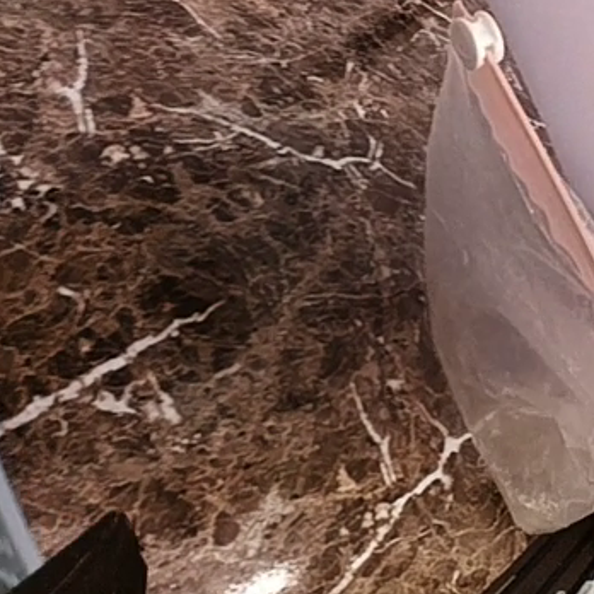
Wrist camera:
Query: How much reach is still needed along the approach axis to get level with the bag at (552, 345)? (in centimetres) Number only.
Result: 8.0
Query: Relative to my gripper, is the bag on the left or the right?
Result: right
